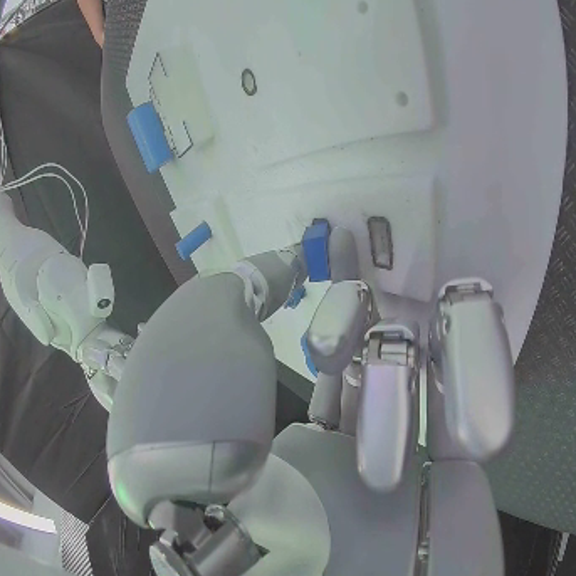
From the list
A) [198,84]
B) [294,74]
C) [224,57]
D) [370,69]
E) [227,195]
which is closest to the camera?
[370,69]

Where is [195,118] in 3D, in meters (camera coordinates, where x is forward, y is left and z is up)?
(0.145, 0.070, 0.101)

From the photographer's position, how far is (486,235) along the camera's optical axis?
0.231 ft

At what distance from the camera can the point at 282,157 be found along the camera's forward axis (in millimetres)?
118

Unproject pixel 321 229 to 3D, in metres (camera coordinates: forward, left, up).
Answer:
(0.116, -0.017, 0.025)

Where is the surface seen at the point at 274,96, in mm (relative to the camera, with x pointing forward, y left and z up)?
(100, 8, 77)

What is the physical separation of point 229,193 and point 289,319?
0.393ft

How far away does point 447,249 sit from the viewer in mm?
87

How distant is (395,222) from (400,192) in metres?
0.01

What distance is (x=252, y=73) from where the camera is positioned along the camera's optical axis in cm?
10.0

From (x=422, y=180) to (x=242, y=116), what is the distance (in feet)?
0.34

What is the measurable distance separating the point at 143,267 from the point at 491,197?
45.67 inches

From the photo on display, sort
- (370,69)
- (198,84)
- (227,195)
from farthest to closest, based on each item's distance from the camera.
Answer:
(227,195)
(198,84)
(370,69)

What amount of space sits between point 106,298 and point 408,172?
0.32m

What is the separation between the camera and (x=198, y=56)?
0.12 meters

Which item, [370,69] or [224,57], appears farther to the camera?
[224,57]

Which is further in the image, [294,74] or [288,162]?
[288,162]

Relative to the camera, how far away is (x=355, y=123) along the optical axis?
82 millimetres

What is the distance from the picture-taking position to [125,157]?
39.5 cm

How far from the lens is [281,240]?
16.3 cm

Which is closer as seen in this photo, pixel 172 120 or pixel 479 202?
pixel 479 202

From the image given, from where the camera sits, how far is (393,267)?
0.11 metres

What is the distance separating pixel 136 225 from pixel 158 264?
0.600ft
